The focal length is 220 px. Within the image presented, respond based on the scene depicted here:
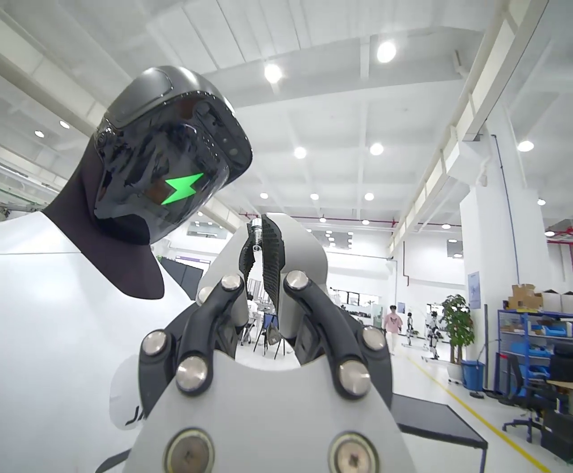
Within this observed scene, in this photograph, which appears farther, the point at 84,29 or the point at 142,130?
the point at 84,29

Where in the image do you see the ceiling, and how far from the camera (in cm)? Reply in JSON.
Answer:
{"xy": [335, 89], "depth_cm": 441.8}

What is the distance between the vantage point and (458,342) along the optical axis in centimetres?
430.0

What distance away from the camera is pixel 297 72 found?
4322 mm

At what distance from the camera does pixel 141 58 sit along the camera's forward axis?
4.456m

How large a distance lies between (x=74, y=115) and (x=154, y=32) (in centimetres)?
323.6

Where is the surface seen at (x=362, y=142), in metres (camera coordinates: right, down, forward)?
(2.158, -2.179, 5.419)

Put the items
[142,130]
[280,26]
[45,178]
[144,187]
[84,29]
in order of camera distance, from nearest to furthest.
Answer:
1. [142,130]
2. [144,187]
3. [280,26]
4. [84,29]
5. [45,178]

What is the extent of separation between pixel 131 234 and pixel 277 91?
210.71 inches

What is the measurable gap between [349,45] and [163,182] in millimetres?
4970

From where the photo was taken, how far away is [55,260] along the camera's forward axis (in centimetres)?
19.2

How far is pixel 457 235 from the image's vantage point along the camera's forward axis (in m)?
7.711

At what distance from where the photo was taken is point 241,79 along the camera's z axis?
15.190 ft

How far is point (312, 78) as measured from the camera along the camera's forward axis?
4376mm

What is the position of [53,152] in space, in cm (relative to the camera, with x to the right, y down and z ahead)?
(-736.3, -250.2, 677.5)

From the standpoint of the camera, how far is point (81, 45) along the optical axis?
13.955ft

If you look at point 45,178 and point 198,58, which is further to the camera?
point 45,178

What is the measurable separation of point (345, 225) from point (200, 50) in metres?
7.173
